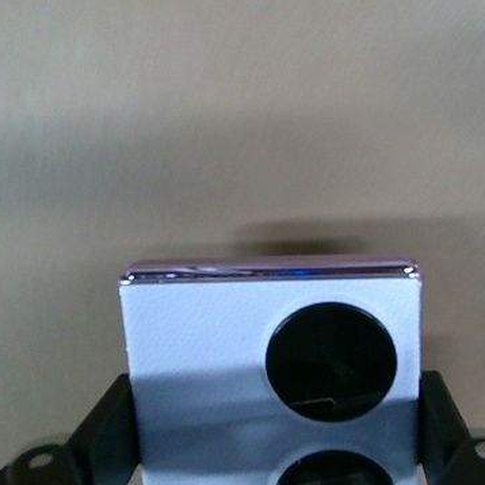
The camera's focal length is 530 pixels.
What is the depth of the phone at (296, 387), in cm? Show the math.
Actual size ≈ 7.3 cm
Endpoints: (132, 387), (417, 387)
Size in pixels = 417 - 132 = 285 px
Depth = focal length * actual size / size in pixels = 530 * 7.3 / 285 = 13.6 cm
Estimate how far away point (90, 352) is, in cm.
18.7
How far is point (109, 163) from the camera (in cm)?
17.1
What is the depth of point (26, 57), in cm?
16.6
